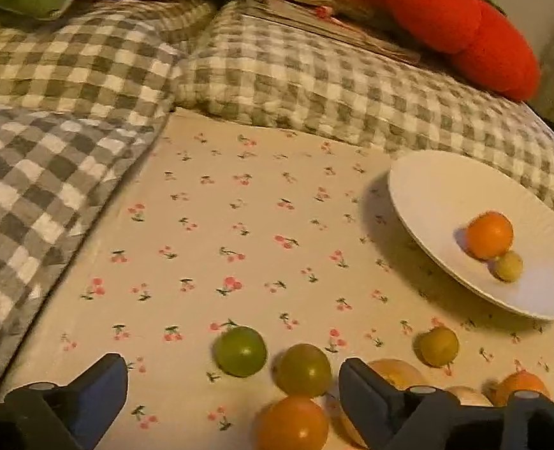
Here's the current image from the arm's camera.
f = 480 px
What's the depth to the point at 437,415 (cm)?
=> 8.7 centimetres
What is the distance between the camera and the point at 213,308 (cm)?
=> 28.7 centimetres
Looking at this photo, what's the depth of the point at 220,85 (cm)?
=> 44.7 centimetres
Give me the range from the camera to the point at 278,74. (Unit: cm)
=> 45.8 centimetres
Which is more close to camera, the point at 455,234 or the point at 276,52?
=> the point at 455,234
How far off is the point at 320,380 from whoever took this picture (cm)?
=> 24.6 centimetres
